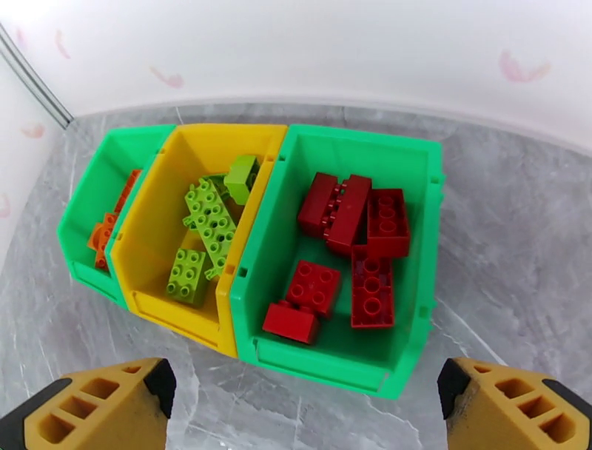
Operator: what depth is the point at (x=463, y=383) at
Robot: About 7.4 centimetres.
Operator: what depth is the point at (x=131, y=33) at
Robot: About 32.8 centimetres.
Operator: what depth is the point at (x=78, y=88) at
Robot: About 45.7 centimetres.
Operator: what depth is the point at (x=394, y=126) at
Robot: About 31.9 centimetres.
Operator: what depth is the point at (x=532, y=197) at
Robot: About 25.1 centimetres.
